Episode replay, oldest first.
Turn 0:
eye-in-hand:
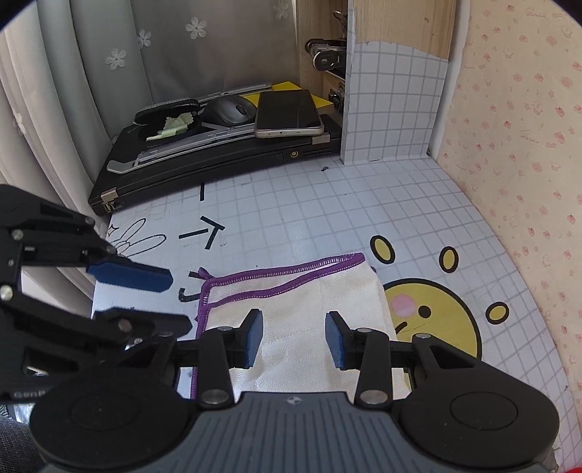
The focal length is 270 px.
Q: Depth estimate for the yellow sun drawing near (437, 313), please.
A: 20 cm.
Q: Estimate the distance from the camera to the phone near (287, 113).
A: 30 cm.
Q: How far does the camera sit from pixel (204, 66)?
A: 35 cm.
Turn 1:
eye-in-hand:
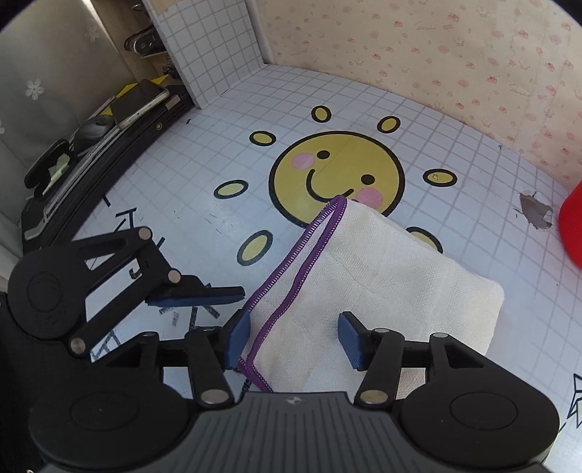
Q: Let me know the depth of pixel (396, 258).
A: 16 cm.
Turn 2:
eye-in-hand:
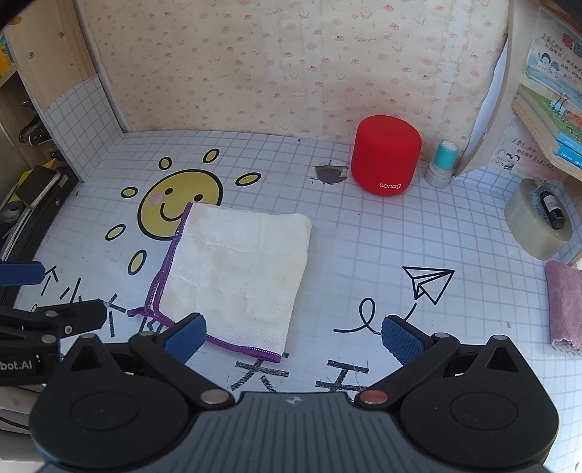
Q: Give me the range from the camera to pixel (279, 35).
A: 24 cm.
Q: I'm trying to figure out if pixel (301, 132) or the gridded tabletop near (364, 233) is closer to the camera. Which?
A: The gridded tabletop near (364, 233).
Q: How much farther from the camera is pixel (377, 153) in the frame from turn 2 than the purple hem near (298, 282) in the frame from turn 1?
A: 9 cm.
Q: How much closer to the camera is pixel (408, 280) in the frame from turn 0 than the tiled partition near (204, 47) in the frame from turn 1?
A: 4 cm.
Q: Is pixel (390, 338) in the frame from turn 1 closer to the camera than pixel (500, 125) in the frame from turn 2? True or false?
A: True.
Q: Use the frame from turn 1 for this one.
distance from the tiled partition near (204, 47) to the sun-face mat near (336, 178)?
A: 26 cm.
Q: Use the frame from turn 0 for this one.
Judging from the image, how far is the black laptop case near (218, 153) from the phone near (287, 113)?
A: 10 cm.
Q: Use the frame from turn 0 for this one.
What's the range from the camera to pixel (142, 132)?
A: 29 cm.
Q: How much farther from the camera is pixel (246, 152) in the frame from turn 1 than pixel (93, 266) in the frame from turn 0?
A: 12 cm.
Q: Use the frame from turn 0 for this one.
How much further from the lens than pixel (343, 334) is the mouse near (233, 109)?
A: 21 cm.
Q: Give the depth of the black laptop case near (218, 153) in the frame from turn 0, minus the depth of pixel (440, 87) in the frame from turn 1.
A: 7 cm.
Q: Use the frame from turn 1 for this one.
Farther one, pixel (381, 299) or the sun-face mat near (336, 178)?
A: The sun-face mat near (336, 178).
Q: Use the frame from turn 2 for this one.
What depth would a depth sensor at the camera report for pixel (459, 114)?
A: 27 cm.
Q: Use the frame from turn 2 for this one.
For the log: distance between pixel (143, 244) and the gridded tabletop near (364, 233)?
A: 25 cm.
